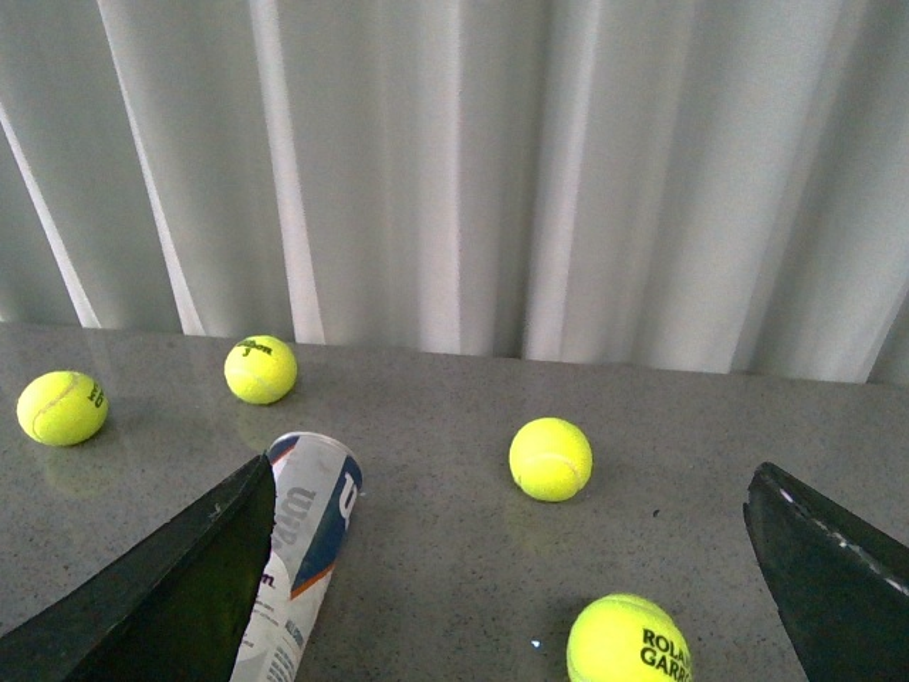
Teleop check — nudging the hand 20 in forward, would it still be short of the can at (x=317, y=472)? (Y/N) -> N
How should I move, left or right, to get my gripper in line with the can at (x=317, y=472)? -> Left
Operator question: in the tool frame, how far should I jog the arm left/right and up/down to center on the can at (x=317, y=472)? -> 4.1 in to the left and 7.8 in down
